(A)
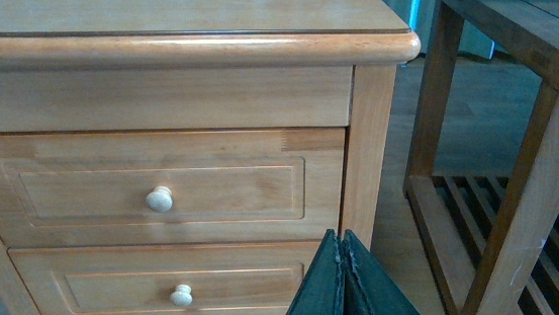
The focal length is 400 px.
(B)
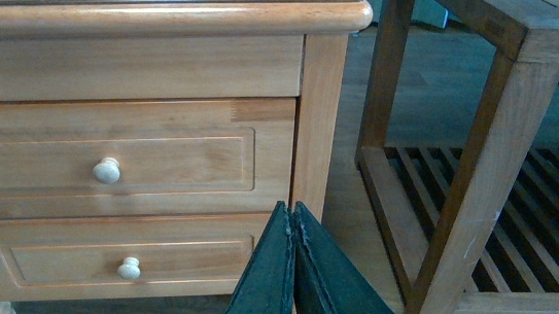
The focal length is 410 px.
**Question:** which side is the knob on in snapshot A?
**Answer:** left

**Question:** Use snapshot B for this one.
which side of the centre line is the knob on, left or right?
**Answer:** left

